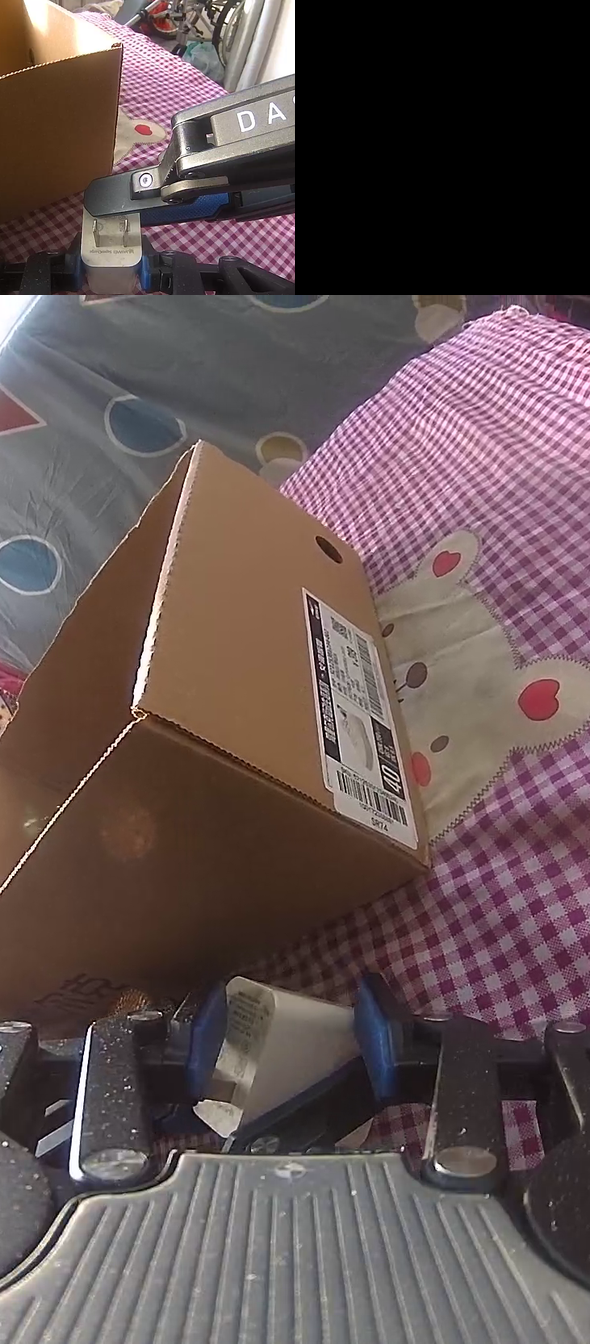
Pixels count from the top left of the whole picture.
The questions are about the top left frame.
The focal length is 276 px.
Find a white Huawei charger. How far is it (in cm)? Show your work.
Position in the image: (112, 256)
Edge pixels: (80, 251), (142, 254)
Apparent size = sqrt((142 - 80)**2 + (254 - 251)**2) = 62 px
Actual size ~ 2.7 cm
Distance from the camera = focal length * actual size / apparent size = 276 * 2.7 / 62 = 12.0 cm
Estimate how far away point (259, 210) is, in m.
0.13
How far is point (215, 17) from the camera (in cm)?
102.1
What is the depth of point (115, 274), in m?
0.12
